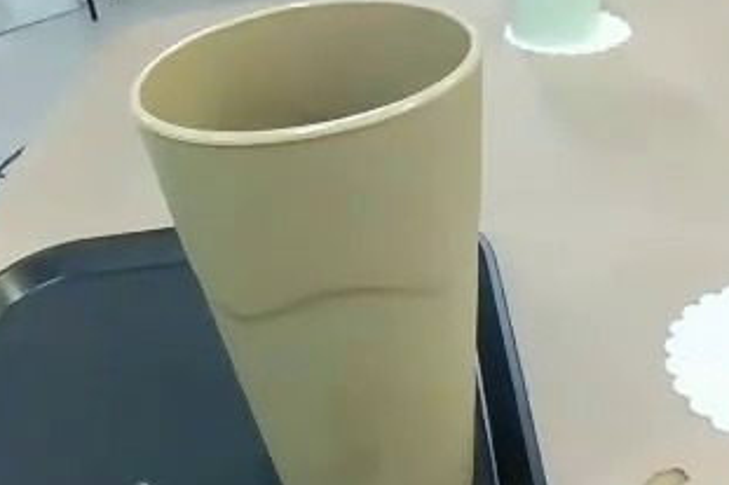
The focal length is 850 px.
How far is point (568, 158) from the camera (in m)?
0.463
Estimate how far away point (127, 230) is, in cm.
45.1
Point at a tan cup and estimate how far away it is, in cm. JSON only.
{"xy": [315, 130], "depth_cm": 16.5}
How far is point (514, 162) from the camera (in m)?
0.467
